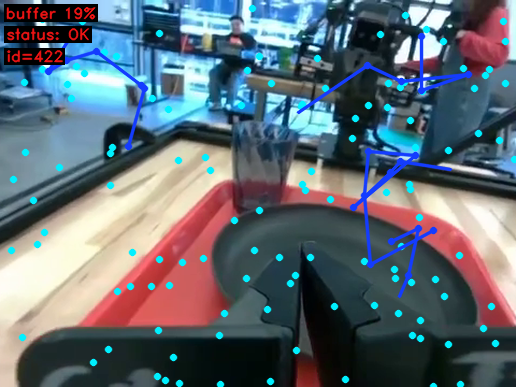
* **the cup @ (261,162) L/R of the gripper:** left
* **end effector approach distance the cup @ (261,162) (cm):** 33.5
